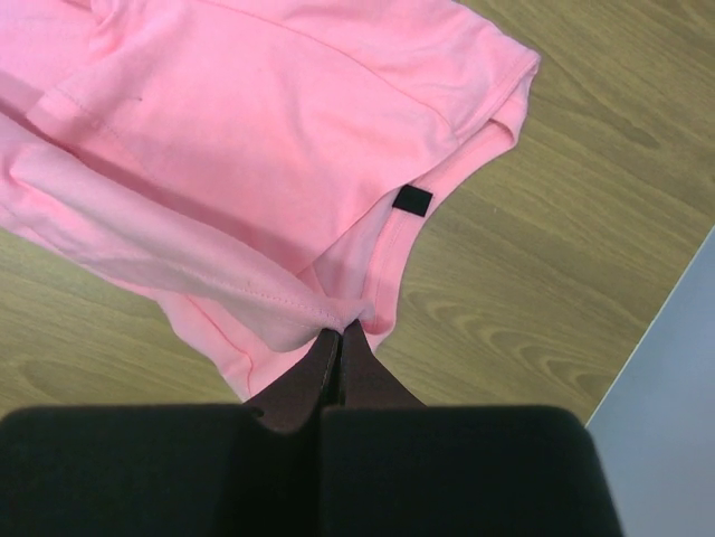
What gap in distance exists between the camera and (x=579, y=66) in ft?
0.914

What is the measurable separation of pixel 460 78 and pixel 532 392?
22.1 centimetres

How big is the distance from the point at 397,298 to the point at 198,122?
15.7 cm

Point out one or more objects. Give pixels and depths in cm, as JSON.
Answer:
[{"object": "black tag", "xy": [412, 200], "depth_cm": 27.3}]

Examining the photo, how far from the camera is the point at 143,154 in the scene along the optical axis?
24.8 cm

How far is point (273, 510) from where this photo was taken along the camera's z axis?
0.050m

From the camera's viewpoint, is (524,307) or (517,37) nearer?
(517,37)

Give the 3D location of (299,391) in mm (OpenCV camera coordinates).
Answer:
(-12, 24, 88)

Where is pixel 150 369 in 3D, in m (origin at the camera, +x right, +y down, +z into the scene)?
(-0.133, 0.062, 0.278)

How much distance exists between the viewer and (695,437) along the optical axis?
0.943 ft

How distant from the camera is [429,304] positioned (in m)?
0.297

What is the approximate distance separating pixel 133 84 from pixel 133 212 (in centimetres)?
7.7

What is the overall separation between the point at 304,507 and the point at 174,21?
25.8cm

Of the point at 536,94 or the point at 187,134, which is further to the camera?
the point at 536,94

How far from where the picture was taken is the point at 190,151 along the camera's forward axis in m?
0.251

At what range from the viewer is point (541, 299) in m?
0.308

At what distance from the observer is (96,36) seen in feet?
0.754

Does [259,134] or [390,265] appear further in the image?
[390,265]
